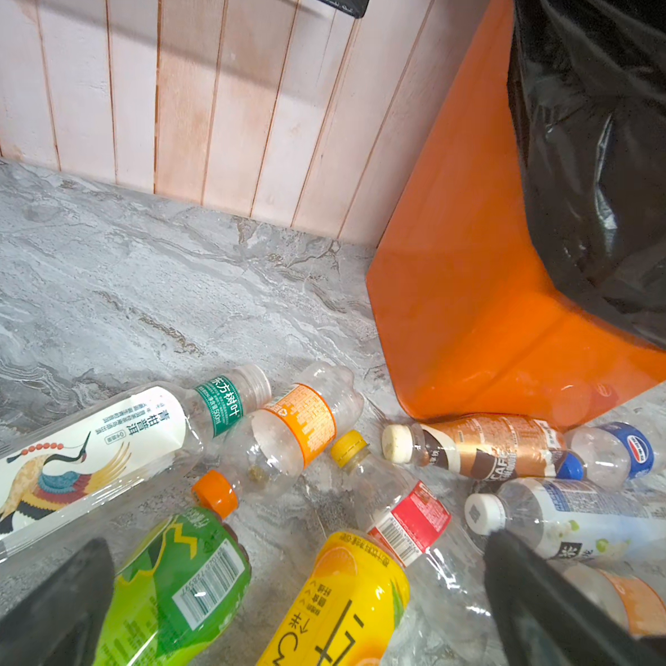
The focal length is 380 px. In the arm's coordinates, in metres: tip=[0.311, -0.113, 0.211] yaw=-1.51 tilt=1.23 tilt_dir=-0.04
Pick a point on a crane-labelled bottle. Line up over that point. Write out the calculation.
Crane-labelled bottle: pixel (85, 464)
Where the gripper would land: (214, 645)
Gap right in the image ≈ -0.089 m
Gap up in the image ≈ 0.077 m
Image right, in the arm's axes = (cos(yaw), sin(yaw)) = (cos(-1.51), sin(-1.51)) = (0.061, -0.998)
Image up, in the arm's axes = (-sin(yaw), cos(yaw)) = (0.998, 0.061)
Move = gap right * image right + gap up * image up = -0.089 * (0.061, -0.998) + 0.077 * (0.998, 0.061) = (0.071, 0.094) m
New position = tip + move = (0.311, -0.113) + (0.071, 0.094) = (0.382, -0.019) m
Distance to move = sqrt(0.071^2 + 0.094^2) = 0.118 m
Lined up before moving (within 0.02 m)? 0.118 >= 0.02, so no
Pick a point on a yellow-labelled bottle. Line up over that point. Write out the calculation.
Yellow-labelled bottle: pixel (342, 604)
Where the gripper would land: (214, 645)
Gap right in the image ≈ 0.070 m
Gap up in the image ≈ 0.018 m
Image right, in the arm's axes = (cos(yaw), sin(yaw)) = (cos(-1.51), sin(-1.51)) = (0.061, -0.998)
Image up, in the arm's axes = (-sin(yaw), cos(yaw)) = (0.998, 0.061)
Move = gap right * image right + gap up * image up = 0.070 * (0.061, -0.998) + 0.018 * (0.998, 0.061) = (0.022, -0.069) m
New position = tip + move = (0.311, -0.113) + (0.022, -0.069) = (0.333, -0.182) m
Distance to move = sqrt(0.022^2 + (-0.069)^2) = 0.072 m
Lined up before moving (within 0.02 m)? 0.072 >= 0.02, so no
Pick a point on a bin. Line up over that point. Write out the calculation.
Bin: pixel (470, 295)
Where the gripper would land: (214, 645)
Gap right in the image ≈ 0.169 m
Gap up in the image ≈ 0.211 m
Image right, in the arm's axes = (cos(yaw), sin(yaw)) = (cos(-1.51), sin(-1.51)) = (0.061, -0.998)
Image up, in the arm's axes = (-sin(yaw), cos(yaw)) = (0.998, 0.061)
Move = gap right * image right + gap up * image up = 0.169 * (0.061, -0.998) + 0.211 * (0.998, 0.061) = (0.221, -0.156) m
New position = tip + move = (0.311, -0.113) + (0.221, -0.156) = (0.532, -0.269) m
Distance to move = sqrt(0.221^2 + (-0.156)^2) = 0.271 m
Lined up before moving (within 0.02 m)? 0.271 >= 0.02, so no
